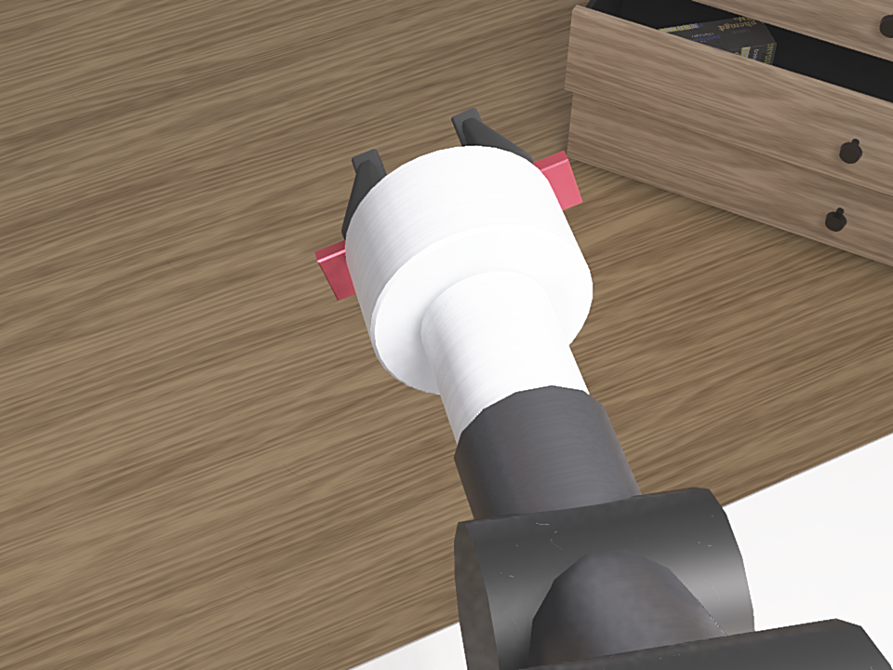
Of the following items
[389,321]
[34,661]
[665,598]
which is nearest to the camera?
[665,598]

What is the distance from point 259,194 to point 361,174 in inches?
67.43

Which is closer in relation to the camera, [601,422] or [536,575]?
[536,575]

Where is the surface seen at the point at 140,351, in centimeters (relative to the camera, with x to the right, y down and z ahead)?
(-37.8, 2.0, 214.9)

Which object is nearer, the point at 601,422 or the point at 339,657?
the point at 601,422

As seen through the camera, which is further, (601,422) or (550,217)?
(550,217)

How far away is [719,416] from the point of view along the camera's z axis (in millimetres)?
2106

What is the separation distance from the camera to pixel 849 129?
2088 millimetres

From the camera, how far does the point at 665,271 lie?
7.431 feet

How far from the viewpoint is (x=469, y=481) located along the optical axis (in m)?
0.533

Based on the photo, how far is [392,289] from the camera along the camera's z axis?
0.575 meters

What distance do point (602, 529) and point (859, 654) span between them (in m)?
0.132

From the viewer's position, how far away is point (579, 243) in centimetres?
229.4

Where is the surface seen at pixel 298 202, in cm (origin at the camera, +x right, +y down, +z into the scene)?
(-19.9, -17.8, 233.1)

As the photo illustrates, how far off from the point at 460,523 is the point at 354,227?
142 mm

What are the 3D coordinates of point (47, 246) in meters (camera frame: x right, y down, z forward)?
(-0.519, -0.116, 2.264)

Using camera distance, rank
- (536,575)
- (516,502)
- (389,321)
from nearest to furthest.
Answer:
1. (536,575)
2. (516,502)
3. (389,321)

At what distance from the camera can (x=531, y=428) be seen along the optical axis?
20.56 inches

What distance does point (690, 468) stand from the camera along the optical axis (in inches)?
80.79

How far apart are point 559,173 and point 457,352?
0.307 ft

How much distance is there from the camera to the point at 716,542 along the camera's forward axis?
482 millimetres

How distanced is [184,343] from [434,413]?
32.8 centimetres

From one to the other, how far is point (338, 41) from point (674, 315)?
698mm
